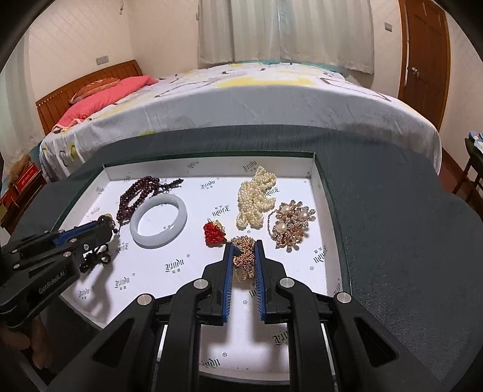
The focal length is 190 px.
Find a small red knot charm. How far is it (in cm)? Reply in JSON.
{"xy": [213, 235], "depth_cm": 15.7}
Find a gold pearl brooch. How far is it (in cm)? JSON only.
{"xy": [291, 224], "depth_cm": 15.8}
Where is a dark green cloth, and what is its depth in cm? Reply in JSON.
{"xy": [392, 241], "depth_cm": 14.4}
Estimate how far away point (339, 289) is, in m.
0.102
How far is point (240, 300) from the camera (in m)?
0.125
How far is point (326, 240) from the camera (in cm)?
14.4
